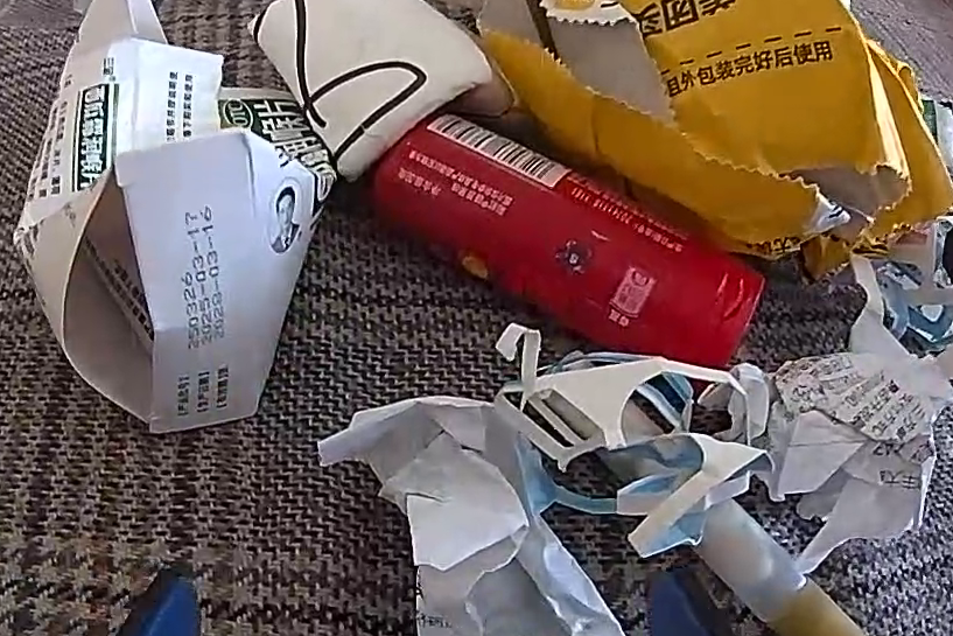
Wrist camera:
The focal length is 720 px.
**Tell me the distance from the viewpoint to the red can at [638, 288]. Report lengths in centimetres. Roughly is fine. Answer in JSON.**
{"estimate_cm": 15}

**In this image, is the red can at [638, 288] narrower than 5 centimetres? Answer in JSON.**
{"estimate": true}

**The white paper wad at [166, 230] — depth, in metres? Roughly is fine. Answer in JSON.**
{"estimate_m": 0.11}

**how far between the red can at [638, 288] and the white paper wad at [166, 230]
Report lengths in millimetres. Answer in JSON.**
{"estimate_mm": 95}

